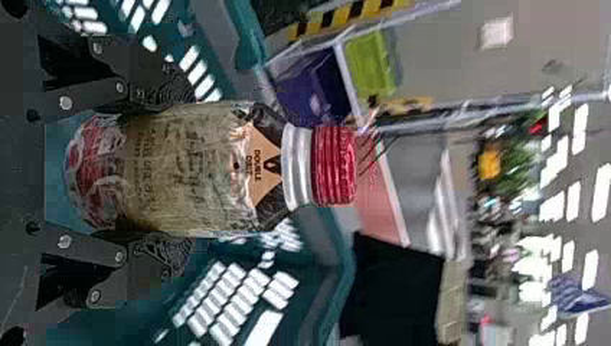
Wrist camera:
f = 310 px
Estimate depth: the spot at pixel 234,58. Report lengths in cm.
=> Roughly 25.3 centimeters
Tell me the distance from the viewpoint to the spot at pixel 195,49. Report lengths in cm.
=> Roughly 26.8 centimeters
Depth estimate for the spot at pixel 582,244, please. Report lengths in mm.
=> Roughly 3140 millimeters
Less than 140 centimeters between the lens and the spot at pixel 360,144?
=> Nope
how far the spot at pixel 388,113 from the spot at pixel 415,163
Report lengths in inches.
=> Roughly 50.6 inches
